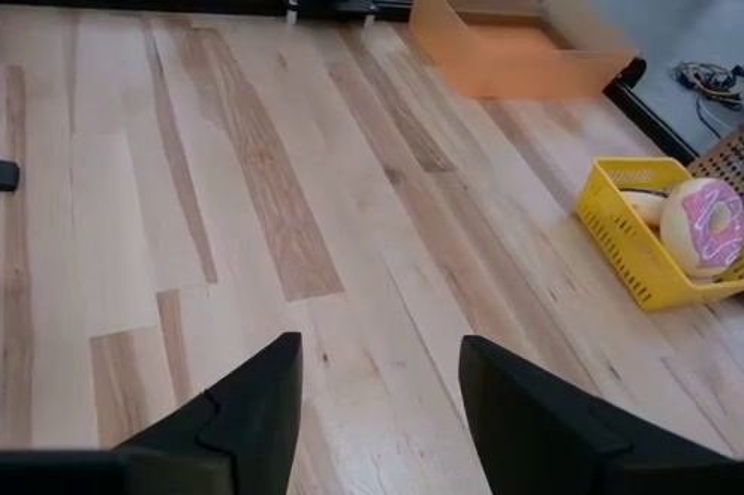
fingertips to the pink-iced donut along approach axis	28 cm
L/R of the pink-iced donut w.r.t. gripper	Right
